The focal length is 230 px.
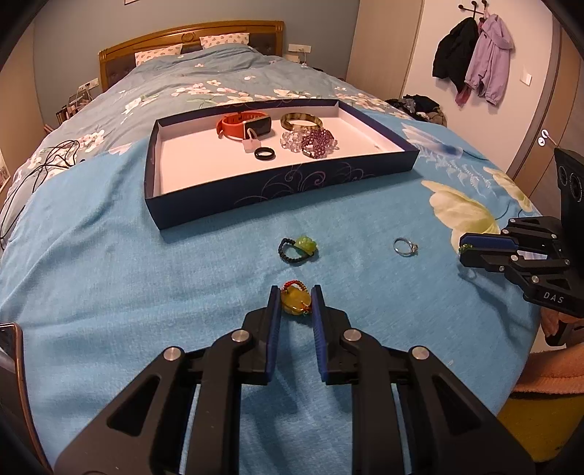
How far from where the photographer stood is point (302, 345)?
115mm

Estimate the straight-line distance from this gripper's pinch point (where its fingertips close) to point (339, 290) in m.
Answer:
0.03

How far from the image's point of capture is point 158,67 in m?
1.11

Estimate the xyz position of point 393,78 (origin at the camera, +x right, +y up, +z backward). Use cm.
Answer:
(94.0, 149.7, -160.5)

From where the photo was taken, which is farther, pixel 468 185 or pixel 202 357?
pixel 468 185

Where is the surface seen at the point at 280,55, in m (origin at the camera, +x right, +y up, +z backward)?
(-0.145, 1.788, -1.709)

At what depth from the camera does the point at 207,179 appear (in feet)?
0.66

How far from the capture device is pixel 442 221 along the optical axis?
0.665ft

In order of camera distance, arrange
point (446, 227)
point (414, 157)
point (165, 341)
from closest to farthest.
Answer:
1. point (165, 341)
2. point (446, 227)
3. point (414, 157)

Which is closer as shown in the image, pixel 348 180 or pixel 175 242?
pixel 175 242

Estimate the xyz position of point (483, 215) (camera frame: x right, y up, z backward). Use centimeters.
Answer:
(25.4, 2.8, -22.2)

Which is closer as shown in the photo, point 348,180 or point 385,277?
point 385,277

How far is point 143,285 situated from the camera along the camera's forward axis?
0.12 meters

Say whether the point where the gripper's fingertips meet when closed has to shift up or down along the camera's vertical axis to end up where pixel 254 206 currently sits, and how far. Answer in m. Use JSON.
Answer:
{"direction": "up", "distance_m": 0.059}

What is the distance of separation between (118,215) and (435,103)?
6.488ft

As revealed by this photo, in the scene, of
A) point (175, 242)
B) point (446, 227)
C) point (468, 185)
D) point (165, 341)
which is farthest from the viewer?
point (468, 185)

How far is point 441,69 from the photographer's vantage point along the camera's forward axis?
3.426ft

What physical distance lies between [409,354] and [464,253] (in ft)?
0.42

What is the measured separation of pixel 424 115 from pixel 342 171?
5.444 ft

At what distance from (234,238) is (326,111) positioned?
11.74 inches

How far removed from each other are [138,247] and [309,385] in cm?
15.1

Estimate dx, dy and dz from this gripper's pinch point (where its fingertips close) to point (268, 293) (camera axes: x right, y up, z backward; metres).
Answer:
(-0.016, -0.001, -0.004)

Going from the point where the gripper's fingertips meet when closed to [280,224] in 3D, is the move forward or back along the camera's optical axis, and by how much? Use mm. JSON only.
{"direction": "forward", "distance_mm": 43}

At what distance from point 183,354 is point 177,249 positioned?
9.8cm

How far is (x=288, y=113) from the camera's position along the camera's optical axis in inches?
12.46

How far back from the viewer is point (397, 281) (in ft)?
0.49

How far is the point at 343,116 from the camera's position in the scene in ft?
1.12
